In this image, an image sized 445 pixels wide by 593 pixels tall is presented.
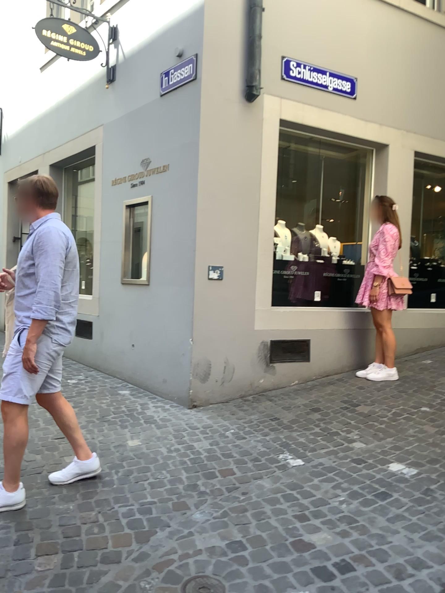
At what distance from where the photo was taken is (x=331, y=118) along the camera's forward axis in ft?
15.5

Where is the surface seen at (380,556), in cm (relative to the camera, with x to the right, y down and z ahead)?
(67, 111, 210)

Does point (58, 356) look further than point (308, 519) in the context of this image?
Yes

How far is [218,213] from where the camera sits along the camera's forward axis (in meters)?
4.19

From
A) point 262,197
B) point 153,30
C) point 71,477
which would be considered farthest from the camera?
point 153,30

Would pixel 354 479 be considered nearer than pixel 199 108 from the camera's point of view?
Yes

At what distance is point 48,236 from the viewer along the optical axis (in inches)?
95.7

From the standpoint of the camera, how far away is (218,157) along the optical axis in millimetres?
4156

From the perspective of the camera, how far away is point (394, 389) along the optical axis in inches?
171

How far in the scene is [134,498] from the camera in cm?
264

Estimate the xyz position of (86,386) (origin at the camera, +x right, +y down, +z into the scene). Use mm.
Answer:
(-1331, 891, 4762)

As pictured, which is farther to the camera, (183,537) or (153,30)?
(153,30)

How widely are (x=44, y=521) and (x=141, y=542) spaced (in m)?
0.51

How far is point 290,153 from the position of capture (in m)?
4.95

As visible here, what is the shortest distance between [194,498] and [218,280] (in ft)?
6.53

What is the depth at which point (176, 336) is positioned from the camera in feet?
14.1

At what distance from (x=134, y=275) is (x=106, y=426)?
5.80 ft

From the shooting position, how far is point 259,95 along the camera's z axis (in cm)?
434

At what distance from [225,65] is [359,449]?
3234 millimetres

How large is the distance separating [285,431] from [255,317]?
1148 mm

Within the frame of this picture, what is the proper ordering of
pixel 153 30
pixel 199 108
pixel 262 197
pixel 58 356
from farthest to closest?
pixel 153 30 > pixel 262 197 > pixel 199 108 > pixel 58 356

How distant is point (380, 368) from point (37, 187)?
3490 mm

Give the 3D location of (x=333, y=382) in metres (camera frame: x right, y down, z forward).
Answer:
(1.05, 0.84, 4.70)
